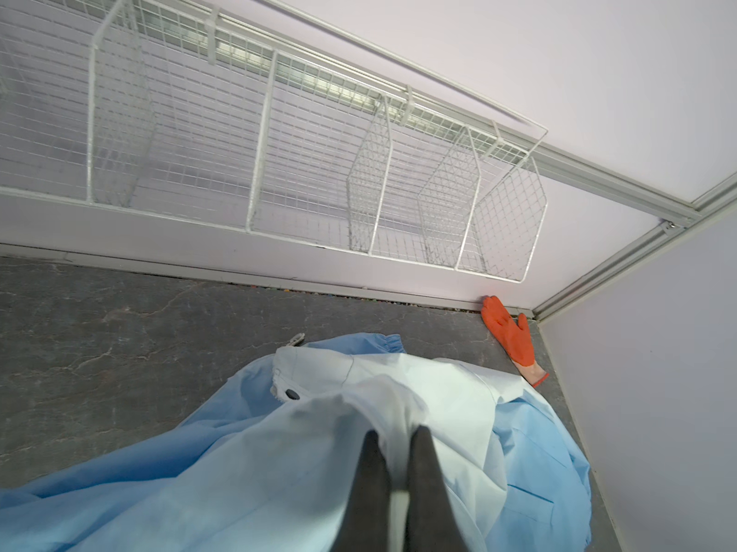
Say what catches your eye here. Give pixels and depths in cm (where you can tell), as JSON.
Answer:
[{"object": "white wire rack", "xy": [278, 142]}, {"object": "orange glove", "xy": [511, 333], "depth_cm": 73.3}]

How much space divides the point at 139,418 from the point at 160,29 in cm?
43.1

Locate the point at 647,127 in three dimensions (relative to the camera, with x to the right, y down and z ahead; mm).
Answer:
(394, -196, 406)

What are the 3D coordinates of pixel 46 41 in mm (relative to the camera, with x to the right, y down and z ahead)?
(-301, -206, 312)

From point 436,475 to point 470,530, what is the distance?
16.8 cm

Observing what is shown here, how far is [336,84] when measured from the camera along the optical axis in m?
0.33

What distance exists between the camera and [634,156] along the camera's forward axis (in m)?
0.45

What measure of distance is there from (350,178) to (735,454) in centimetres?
76.9

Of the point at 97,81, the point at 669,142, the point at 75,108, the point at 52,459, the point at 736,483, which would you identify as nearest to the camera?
the point at 97,81

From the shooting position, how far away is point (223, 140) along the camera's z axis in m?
0.41

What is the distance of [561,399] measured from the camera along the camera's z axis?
715mm

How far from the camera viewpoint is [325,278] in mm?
652

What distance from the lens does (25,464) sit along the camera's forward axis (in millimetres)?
388

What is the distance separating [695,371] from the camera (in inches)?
21.24

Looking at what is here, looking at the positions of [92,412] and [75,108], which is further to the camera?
[92,412]

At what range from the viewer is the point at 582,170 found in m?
0.43

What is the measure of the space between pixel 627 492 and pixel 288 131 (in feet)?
2.99
